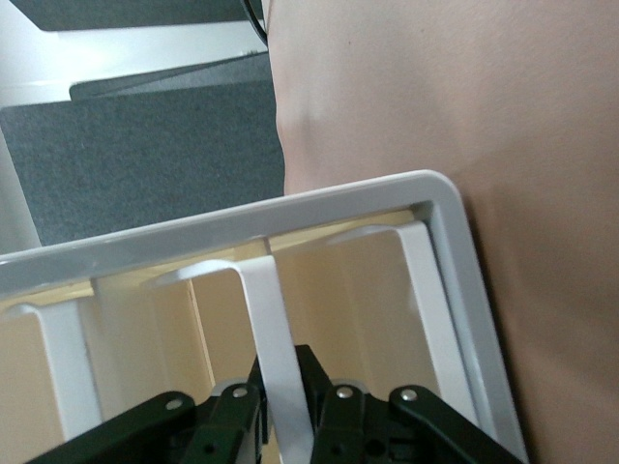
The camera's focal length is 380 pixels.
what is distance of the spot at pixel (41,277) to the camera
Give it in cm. 11.7 cm.
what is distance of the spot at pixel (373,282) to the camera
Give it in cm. 16.3 cm.
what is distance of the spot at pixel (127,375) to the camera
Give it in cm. 13.5 cm.
